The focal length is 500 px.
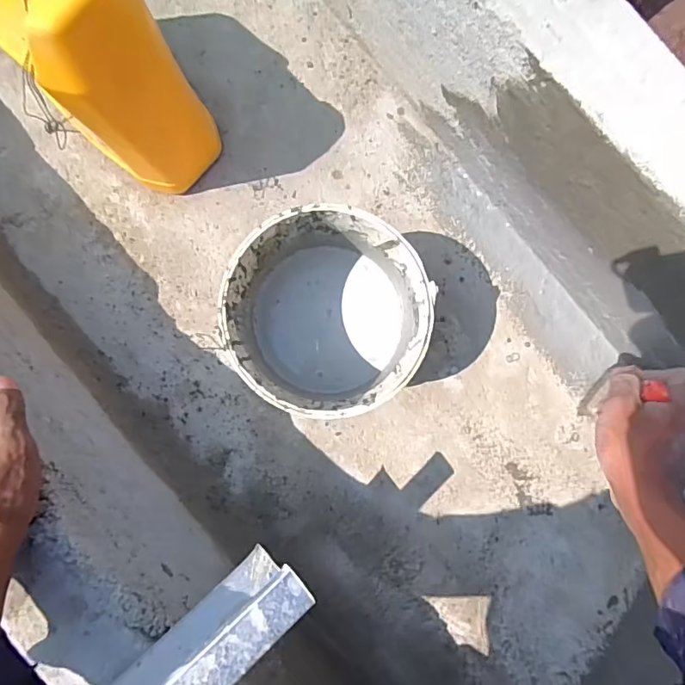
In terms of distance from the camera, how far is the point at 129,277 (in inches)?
23.79

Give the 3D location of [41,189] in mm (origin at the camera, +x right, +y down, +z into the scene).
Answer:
(-360, -183, 599)

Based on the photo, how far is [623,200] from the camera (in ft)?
1.357

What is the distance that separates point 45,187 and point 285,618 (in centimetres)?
55.3

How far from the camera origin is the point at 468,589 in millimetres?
612

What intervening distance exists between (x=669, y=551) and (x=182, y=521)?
1.415 ft

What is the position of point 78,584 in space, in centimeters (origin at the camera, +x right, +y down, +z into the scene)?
(-19.6, 18.0, 37.3)

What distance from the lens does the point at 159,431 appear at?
1.977 ft

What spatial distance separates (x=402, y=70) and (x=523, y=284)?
28.7 centimetres

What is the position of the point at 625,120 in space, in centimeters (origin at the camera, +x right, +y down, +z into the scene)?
(21.7, -17.0, 38.3)

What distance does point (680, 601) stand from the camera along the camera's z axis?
338 mm

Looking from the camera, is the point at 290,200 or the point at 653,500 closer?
the point at 653,500

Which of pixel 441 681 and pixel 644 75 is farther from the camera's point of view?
pixel 441 681

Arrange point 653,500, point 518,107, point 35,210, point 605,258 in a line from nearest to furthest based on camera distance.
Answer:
point 653,500
point 518,107
point 605,258
point 35,210

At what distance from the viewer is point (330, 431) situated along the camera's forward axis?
2.008 ft

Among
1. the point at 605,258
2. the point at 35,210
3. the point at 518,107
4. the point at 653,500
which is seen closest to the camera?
the point at 653,500

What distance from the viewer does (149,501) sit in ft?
1.608

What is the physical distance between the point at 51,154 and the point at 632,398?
67.4 centimetres

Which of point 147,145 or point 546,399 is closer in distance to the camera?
point 147,145

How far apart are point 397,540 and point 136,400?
1.180ft

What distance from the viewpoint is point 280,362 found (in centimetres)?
57.3

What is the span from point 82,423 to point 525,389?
49.8cm

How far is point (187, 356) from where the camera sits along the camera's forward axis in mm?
607
